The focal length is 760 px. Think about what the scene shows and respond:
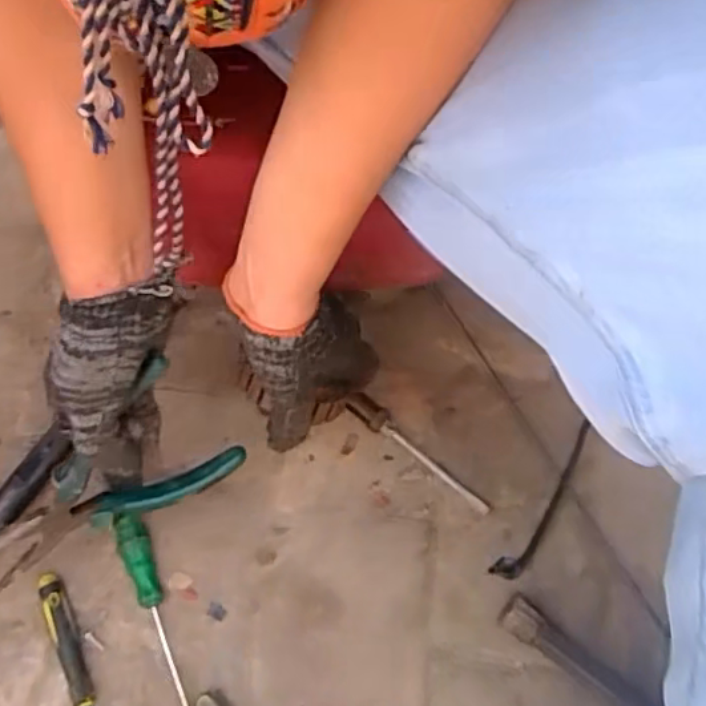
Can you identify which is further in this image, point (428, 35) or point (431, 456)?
point (431, 456)

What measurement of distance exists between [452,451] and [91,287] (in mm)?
314

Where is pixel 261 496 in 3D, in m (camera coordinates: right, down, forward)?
(-0.071, 0.105, 0.595)

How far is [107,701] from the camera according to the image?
53.9 centimetres

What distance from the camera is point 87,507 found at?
49.1 centimetres

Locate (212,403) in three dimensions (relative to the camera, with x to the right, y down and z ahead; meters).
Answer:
(-0.113, 0.038, 0.615)

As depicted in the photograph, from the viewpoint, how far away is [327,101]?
35.1cm

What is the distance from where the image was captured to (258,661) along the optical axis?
54.5 centimetres

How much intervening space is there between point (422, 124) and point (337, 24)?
0.208 ft

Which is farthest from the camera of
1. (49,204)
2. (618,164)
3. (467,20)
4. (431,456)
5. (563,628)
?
(431,456)

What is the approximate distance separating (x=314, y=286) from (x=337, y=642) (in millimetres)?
261

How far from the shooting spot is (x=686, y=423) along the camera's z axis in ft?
0.907

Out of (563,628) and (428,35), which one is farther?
(563,628)

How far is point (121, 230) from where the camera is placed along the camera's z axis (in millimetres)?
418

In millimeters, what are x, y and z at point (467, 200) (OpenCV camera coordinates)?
(52, -70, 342)

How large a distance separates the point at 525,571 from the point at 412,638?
9.1 cm

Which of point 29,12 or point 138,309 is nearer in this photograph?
point 29,12

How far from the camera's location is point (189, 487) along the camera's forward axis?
1.689ft

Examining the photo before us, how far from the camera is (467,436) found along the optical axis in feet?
2.020

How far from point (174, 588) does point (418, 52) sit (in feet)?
1.346

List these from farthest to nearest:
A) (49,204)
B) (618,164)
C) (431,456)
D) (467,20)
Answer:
(431,456) > (49,204) > (467,20) > (618,164)

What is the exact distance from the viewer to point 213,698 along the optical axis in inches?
20.71

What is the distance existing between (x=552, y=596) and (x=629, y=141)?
14.73 inches
